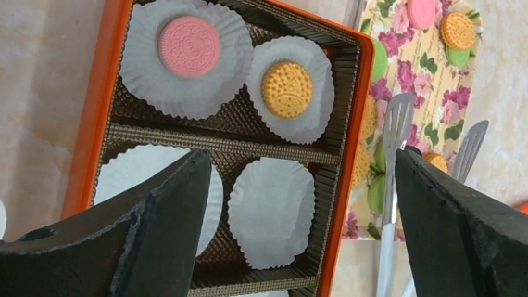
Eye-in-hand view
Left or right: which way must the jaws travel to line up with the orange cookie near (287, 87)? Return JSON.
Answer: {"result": "left"}
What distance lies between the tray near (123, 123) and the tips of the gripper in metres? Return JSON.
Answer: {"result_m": 0.140}
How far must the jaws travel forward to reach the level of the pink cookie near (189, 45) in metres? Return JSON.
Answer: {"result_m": 0.137}
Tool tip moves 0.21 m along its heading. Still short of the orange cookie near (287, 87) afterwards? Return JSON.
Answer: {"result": false}
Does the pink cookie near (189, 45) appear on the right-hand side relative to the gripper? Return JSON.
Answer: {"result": false}
